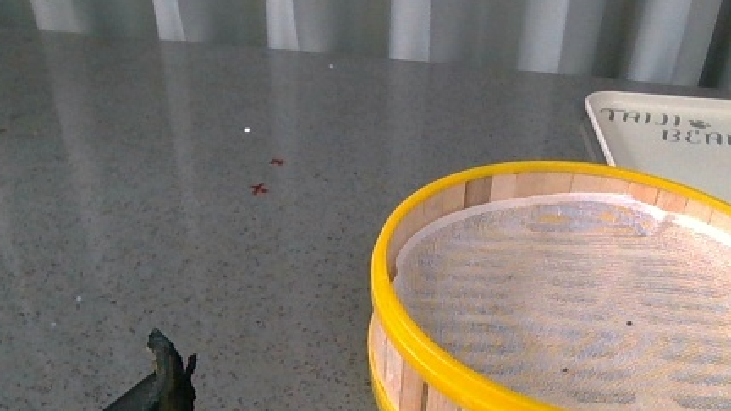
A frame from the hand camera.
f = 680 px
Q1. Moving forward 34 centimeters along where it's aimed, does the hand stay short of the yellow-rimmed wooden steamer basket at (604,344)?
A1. no

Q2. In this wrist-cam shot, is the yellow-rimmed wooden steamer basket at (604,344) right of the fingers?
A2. yes

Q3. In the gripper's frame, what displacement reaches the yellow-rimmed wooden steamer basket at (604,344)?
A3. 9.0 centimeters to the right, 14.1 centimeters down, 18.8 centimeters forward

